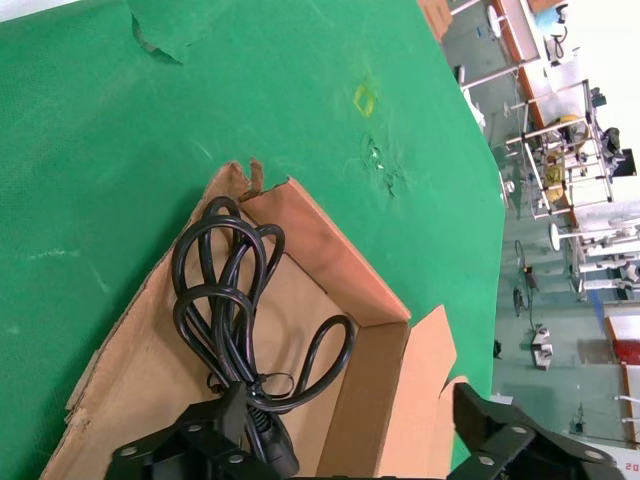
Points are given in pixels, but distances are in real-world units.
Between the spot at pixel (478, 194) and the spot at pixel (165, 156), what's the distance? Reply in plain English.
Answer: The vector from the spot at pixel (478, 194) to the spot at pixel (165, 156) has a length of 0.570 m.
Is the spot at pixel (486, 370) more distant from the camera than 1 m?
Answer: No
Under 0.2 m from the camera, the spot at pixel (242, 270)?
Answer: No
how far is the spot at pixel (142, 157) from the spot at pixel (242, 270) in real life
Reply in plain English.
Answer: Between the spot at pixel (242, 270) and the spot at pixel (142, 157), the distance is 0.099 m.
Looking at this photo, would you say the spot at pixel (142, 157) is nearer to the camera than the spot at pixel (78, 204)?
Answer: No
Find the distance between the spot at pixel (165, 156) and the camera. Reply in plain English.
Answer: The distance between the lens and the spot at pixel (165, 156) is 0.252 m.
The spot at pixel (478, 194) and the spot at pixel (220, 52): which of them is farther from the lens? Reply in plain English.
Answer: Between the spot at pixel (478, 194) and the spot at pixel (220, 52), the greater distance from the camera belongs to the spot at pixel (478, 194).
what is distance between the spot at pixel (220, 52) and the spot at pixel (486, 370)
Reply in plain English.
Answer: From the spot at pixel (220, 52) to the spot at pixel (486, 370) it is 0.540 m.
